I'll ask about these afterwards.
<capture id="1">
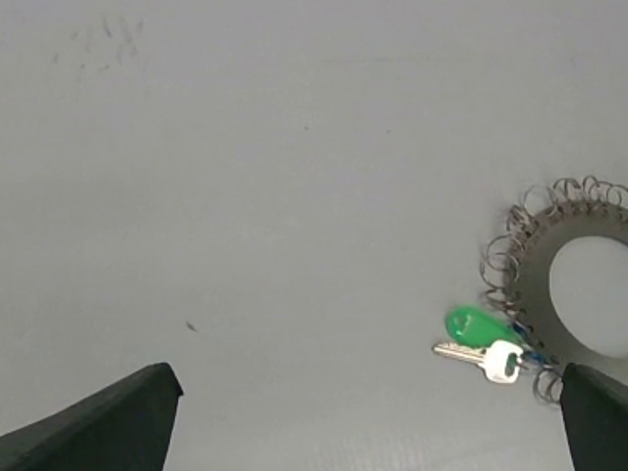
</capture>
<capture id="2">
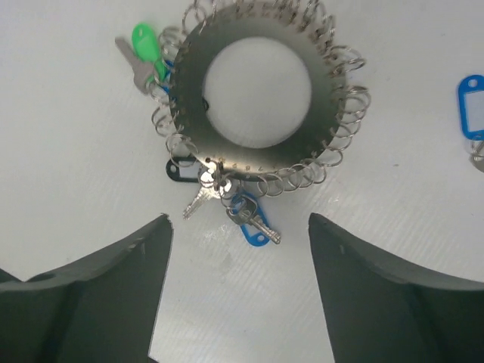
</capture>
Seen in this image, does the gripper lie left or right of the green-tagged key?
right

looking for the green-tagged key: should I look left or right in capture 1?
right

